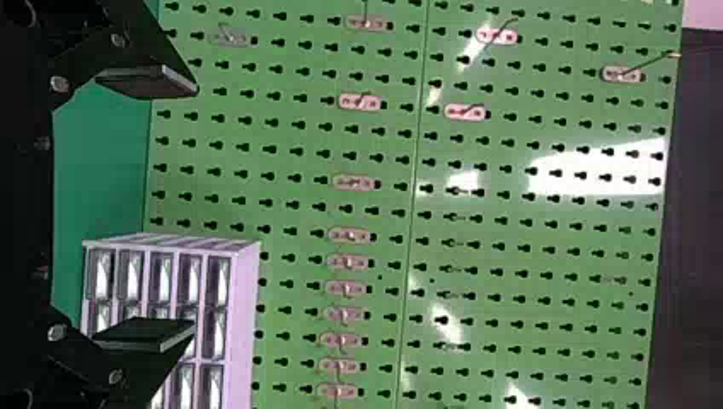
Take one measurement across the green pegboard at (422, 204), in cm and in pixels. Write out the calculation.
Physical span ≈ 99.0 cm
Endpoints: (147, 204), (660, 204)
Apparent span = 660 - 147 = 513 px
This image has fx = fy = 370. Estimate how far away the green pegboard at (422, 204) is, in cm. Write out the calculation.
Distance from the camera = focal length * physical span / apparent span = 370 * 99.0 / 513 = 71.4 cm
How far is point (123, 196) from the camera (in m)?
0.62
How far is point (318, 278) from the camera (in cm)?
69.8
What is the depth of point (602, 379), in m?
0.72
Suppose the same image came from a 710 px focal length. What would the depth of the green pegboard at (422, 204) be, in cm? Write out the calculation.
Distance from the camera = focal length * physical span / apparent span = 710 * 99.0 / 513 = 137.0 cm
